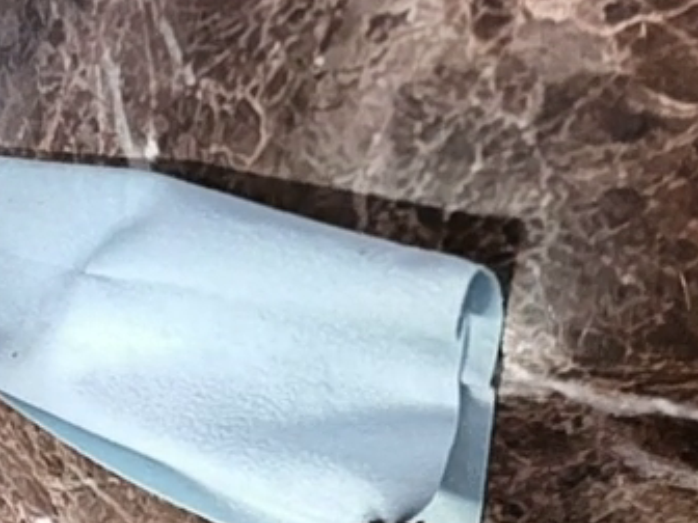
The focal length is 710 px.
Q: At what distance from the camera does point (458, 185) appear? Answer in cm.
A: 10.2
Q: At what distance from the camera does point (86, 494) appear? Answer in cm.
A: 16.1
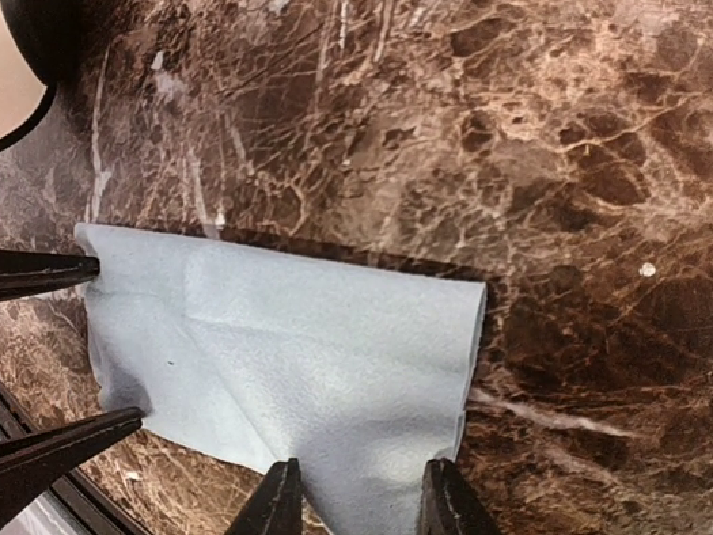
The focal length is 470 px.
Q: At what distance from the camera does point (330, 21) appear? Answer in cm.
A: 9.5
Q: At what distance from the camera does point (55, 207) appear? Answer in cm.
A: 15.6
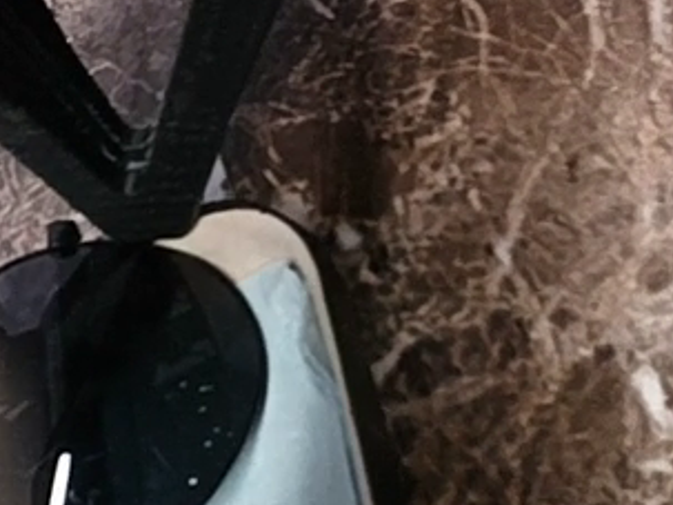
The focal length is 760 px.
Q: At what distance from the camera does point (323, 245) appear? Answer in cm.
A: 13.2
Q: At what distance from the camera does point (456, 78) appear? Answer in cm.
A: 12.6
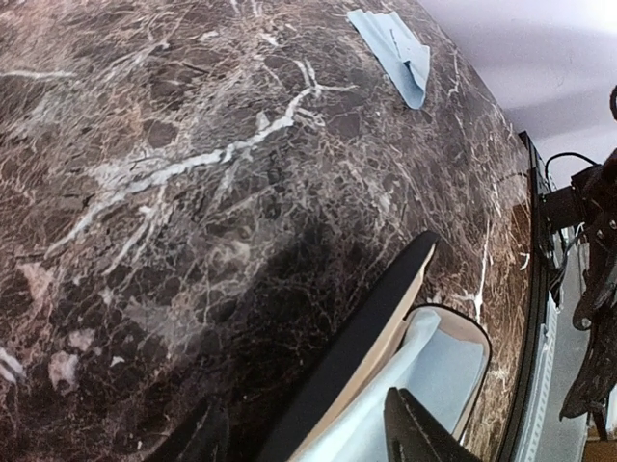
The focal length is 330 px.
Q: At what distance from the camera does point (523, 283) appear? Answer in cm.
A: 32.7
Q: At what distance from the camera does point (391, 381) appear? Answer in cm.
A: 15.3
